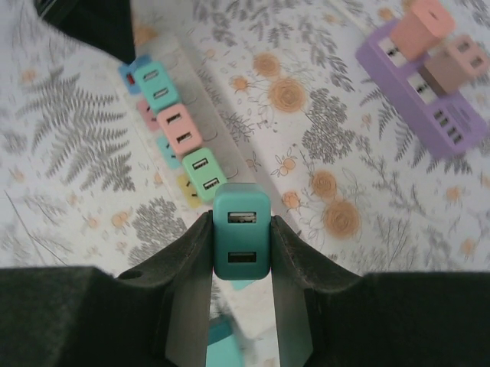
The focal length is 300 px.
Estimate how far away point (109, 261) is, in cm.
29.4
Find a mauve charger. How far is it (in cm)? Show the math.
Location: (459, 65)
Edges: (441, 49), (467, 82)
Apparent size = sqrt((467 - 441)^2 + (82 - 49)^2) = 42 px
Real size: about 3.9 cm
Distance = focal length * real size / apparent size = 300 * 3.9 / 42 = 27.9 cm
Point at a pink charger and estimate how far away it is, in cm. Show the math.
Location: (179, 128)
Edges: (166, 108), (191, 149)
Apparent size = sqrt((191 - 166)^2 + (149 - 108)^2) = 48 px
Real size: about 4.0 cm
Distance = focal length * real size / apparent size = 300 * 4.0 / 48 = 25.0 cm
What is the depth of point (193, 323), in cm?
7.6
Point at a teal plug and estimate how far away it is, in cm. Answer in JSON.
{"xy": [241, 229], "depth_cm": 13.1}
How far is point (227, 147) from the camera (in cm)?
28.9
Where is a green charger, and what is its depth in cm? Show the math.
Location: (200, 172)
Edges: (191, 183), (220, 167)
Apparent size = sqrt((220 - 191)^2 + (183 - 167)^2) = 33 px
Real size: about 2.6 cm
Distance = focal length * real size / apparent size = 300 * 2.6 / 33 = 23.6 cm
